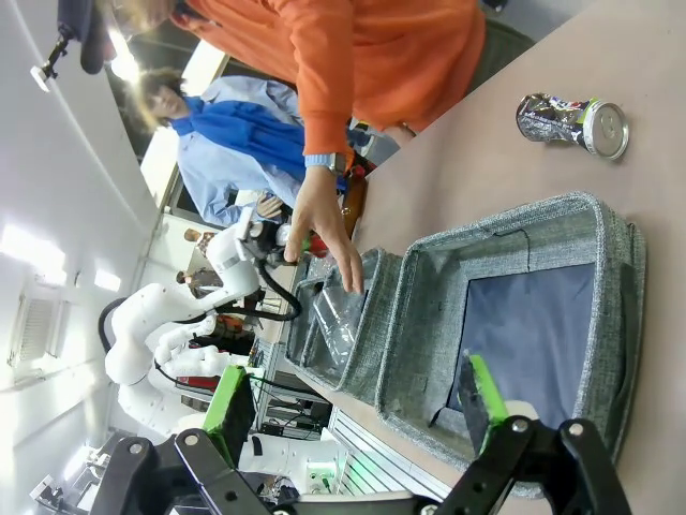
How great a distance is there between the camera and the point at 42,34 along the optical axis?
155.3cm

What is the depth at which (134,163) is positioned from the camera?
3847 millimetres

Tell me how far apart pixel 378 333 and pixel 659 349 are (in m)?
0.360

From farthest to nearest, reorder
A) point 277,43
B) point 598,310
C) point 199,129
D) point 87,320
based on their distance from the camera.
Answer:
point 87,320 → point 199,129 → point 277,43 → point 598,310

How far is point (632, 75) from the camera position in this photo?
0.929 ft

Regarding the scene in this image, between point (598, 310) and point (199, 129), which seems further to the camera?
point (199, 129)

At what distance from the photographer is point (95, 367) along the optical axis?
3807mm

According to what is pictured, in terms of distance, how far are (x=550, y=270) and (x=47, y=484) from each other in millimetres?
857

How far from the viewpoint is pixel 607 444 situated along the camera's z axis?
0.221 meters

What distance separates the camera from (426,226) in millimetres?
652

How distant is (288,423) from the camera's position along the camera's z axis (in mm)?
2449

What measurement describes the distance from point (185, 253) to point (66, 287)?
267.3 centimetres

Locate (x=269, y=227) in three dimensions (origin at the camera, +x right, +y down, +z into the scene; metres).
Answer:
(-0.180, -0.091, 0.936)

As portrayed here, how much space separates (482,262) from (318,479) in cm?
81.7

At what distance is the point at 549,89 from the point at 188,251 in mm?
5689

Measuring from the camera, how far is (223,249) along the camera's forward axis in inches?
38.15

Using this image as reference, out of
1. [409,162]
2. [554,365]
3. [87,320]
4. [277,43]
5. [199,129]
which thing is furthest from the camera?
[87,320]

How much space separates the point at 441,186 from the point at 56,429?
3982 millimetres

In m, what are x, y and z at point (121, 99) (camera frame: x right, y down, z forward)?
(-2.039, -1.524, 2.952)

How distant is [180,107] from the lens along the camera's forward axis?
1.243 m

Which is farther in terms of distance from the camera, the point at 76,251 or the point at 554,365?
the point at 76,251

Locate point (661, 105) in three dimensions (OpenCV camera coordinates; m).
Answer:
(0.292, -0.146, 0.249)

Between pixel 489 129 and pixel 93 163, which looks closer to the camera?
pixel 489 129
